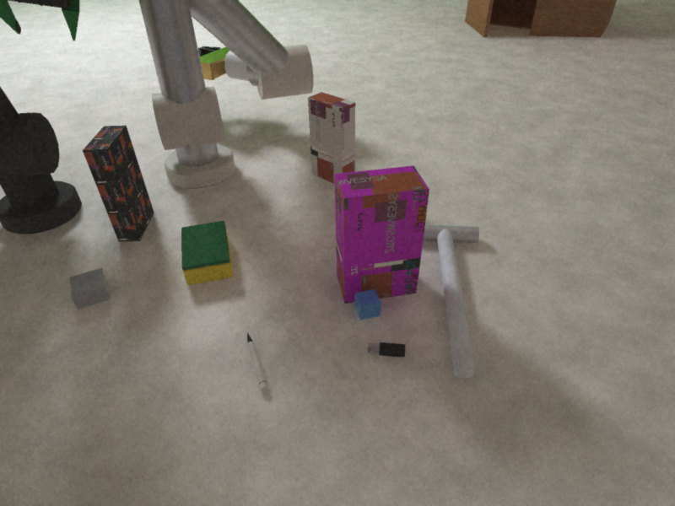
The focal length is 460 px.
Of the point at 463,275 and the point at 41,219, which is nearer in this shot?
the point at 463,275

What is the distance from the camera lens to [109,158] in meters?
0.692

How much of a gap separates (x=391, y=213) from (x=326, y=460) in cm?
29.5

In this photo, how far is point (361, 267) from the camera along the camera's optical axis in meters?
0.627

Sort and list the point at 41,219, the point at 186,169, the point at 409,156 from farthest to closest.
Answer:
1. the point at 409,156
2. the point at 186,169
3. the point at 41,219

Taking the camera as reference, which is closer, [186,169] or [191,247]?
[191,247]

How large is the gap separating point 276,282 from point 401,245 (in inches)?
8.13

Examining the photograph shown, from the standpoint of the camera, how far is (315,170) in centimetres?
94.7

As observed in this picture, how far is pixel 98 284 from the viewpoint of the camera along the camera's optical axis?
66.5 centimetres

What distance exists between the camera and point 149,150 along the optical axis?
1.060 meters

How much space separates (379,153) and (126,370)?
0.683 meters

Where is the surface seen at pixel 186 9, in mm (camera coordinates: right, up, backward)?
(-262, 424, -802)

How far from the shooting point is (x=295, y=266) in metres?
0.731

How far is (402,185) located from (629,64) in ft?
4.457

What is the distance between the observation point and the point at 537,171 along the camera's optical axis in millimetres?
955

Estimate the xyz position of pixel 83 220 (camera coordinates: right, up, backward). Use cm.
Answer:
(-46.5, 5.9, -84.2)

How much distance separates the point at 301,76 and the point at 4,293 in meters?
0.700

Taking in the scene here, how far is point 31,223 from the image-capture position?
797 millimetres

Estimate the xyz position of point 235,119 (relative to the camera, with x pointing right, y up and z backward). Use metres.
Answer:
(-0.263, 0.346, -1.193)

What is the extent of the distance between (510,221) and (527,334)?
26.7cm

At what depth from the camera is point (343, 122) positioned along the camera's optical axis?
2.743 feet

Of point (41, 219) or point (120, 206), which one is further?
point (41, 219)

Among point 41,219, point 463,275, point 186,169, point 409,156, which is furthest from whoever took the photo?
point 409,156
